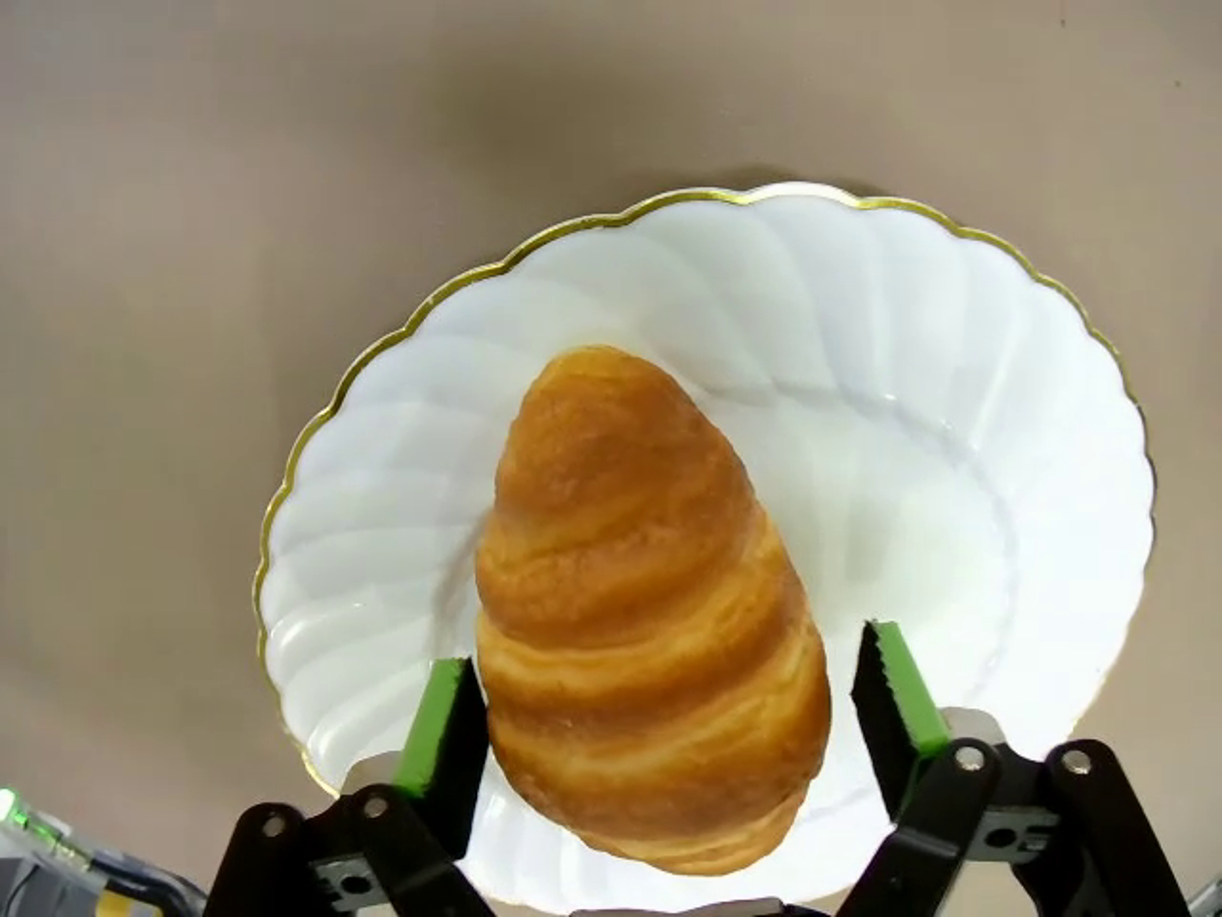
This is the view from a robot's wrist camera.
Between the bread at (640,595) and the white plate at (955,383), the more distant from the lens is the white plate.
